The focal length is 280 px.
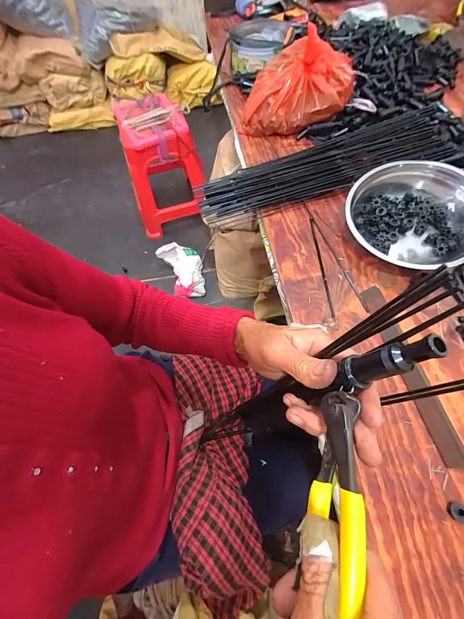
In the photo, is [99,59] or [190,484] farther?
[99,59]

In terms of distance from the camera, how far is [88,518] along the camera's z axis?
0.736 feet

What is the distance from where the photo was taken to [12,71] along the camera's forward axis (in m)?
1.759

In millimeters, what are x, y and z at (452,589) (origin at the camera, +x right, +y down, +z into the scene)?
(243, 309, 306)

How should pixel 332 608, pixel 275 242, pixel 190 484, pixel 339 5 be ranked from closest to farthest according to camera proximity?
pixel 332 608, pixel 190 484, pixel 275 242, pixel 339 5

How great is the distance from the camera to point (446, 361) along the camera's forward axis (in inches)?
16.52

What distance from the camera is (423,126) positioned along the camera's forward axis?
23.94 inches

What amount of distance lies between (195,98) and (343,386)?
8.221 ft

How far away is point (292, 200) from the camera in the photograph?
58.2 cm

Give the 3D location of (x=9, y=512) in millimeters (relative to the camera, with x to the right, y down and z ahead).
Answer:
(-135, 123, 168)

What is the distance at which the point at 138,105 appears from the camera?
1279 mm

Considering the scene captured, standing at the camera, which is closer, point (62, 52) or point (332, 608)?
point (332, 608)

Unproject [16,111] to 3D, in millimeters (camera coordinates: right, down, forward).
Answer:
(-1503, -1383, 1941)

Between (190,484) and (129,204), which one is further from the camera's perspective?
(129,204)

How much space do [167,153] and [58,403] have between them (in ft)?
4.136

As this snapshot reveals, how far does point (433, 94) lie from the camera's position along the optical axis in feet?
2.314

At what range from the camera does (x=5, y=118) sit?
197.2 centimetres

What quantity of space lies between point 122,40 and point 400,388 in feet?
8.065

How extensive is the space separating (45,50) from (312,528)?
2601 mm

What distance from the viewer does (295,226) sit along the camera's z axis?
0.560 m

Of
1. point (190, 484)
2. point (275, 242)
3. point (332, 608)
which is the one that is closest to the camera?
point (332, 608)

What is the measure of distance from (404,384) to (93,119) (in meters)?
2.536

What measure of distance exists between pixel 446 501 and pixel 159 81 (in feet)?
8.159
